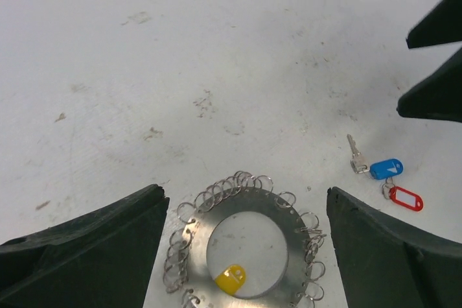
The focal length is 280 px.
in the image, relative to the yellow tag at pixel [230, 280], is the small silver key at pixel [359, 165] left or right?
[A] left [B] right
B

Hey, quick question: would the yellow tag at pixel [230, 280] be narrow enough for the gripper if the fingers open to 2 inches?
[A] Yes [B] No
A

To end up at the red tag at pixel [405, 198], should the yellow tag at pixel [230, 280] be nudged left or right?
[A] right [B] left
A

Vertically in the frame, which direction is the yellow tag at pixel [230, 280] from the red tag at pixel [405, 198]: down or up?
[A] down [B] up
A

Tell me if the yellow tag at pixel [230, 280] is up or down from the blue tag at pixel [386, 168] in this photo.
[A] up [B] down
B

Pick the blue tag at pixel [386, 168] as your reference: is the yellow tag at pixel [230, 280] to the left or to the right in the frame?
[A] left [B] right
A

